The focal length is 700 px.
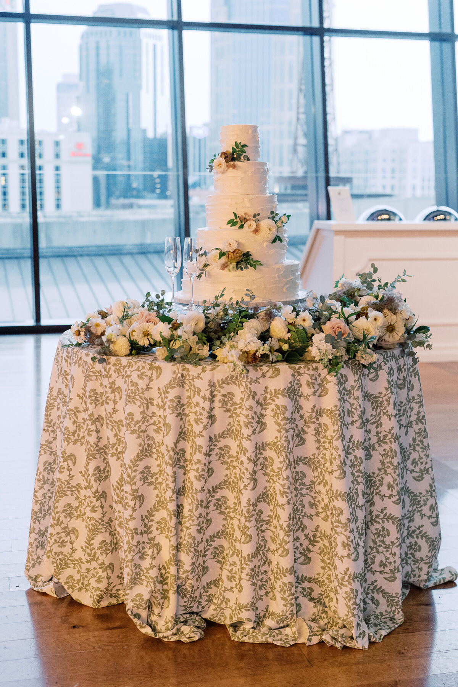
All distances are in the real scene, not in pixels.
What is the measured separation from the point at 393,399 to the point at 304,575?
567 millimetres

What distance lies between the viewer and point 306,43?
6.74 m

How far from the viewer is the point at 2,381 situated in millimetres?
4727

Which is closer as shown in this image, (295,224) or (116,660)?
(116,660)

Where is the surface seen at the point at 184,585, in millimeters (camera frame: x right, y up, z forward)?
(-123, -678, 1966)

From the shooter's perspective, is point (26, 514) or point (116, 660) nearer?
point (116, 660)

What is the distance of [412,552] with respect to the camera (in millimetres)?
2240

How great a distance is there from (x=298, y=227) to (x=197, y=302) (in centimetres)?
440

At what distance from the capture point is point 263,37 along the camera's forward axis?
22.0 ft

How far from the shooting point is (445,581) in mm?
2299

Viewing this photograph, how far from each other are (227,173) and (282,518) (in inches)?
59.0

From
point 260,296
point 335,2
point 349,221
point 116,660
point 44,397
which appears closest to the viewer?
point 116,660

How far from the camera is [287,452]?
1.88 meters

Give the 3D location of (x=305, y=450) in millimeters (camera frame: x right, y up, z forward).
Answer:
(212, -297, 1948)

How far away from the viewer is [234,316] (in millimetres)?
2002

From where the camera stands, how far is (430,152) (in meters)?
7.14

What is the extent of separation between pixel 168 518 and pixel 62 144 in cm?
529

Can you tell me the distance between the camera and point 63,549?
2098mm

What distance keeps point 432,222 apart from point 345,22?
2.50 m

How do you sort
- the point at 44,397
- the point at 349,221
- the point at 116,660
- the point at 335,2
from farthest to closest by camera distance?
the point at 335,2, the point at 349,221, the point at 44,397, the point at 116,660

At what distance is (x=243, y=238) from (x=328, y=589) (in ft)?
4.45

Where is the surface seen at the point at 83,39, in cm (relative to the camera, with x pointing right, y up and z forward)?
(-132, 275, 635)

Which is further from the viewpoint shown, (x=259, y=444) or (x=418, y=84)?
(x=418, y=84)
